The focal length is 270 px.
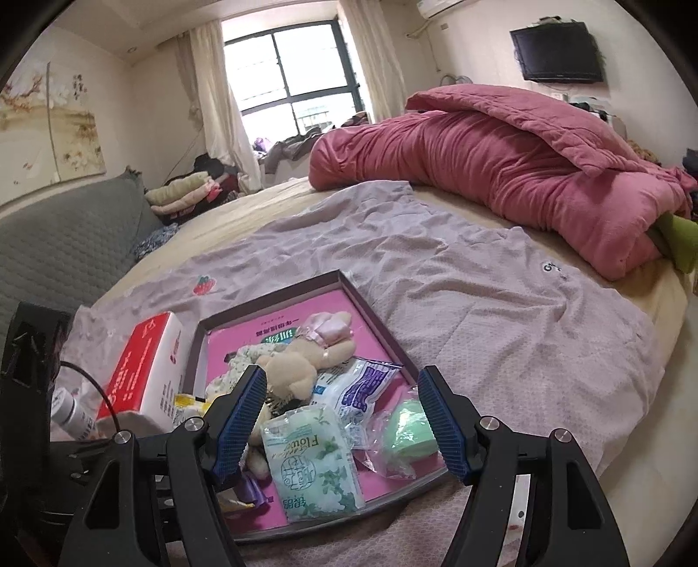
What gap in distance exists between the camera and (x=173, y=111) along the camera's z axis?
75.26 inches

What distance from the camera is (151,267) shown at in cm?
87.4

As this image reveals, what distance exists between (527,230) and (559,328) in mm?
285

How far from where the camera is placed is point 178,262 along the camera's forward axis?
788 mm

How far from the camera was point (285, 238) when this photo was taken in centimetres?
64.3

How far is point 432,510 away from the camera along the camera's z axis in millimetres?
136

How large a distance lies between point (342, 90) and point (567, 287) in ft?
12.914

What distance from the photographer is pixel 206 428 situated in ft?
0.234

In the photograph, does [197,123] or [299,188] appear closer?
[299,188]

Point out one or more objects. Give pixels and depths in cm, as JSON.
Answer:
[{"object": "rolled pink quilt", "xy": [501, 174], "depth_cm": 42.5}, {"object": "plush bear", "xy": [296, 366], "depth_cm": 20.7}, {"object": "mint tissue pack", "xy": [313, 467], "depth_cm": 14.3}, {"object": "white-and-purple packet", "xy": [361, 392], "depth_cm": 19.9}]

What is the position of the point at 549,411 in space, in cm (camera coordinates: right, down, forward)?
(17.1, 9.4, 16.0)

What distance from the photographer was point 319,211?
68.5cm

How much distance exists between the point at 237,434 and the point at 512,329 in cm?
26.3

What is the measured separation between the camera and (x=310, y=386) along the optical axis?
0.198 metres

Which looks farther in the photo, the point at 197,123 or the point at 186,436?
the point at 197,123

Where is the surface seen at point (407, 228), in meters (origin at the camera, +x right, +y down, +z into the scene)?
(0.125, -0.140, 0.516)

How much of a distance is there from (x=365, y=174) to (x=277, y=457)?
38.76 inches

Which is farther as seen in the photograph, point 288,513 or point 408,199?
point 408,199
